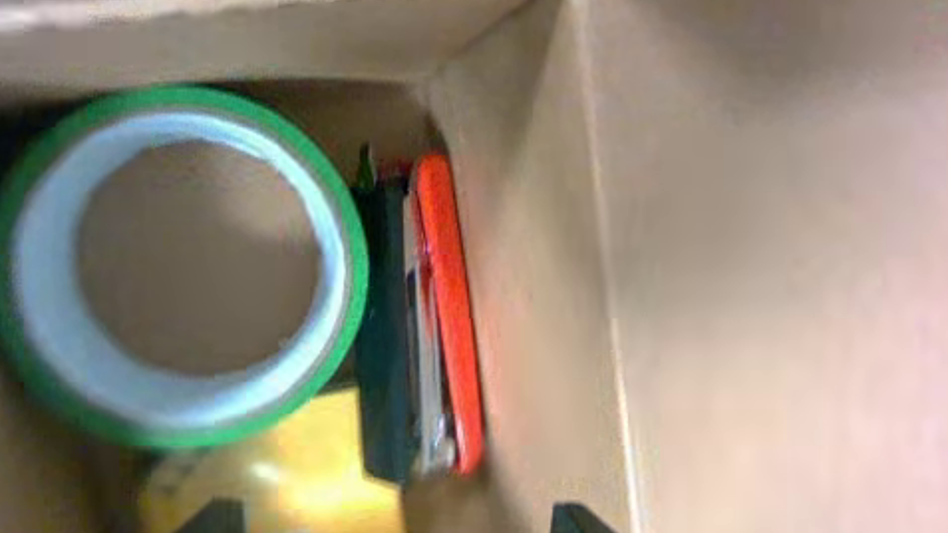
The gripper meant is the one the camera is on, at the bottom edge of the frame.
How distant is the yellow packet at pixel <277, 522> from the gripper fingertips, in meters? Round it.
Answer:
0.12 m
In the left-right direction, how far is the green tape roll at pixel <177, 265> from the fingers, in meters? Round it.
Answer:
left 0.07 m
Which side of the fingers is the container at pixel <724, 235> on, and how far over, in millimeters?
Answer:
right 69 mm
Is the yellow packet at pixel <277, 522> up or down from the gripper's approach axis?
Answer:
down
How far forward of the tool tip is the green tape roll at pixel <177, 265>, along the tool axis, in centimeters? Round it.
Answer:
12 cm
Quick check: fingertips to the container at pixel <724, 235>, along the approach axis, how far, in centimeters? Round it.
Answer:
6 cm
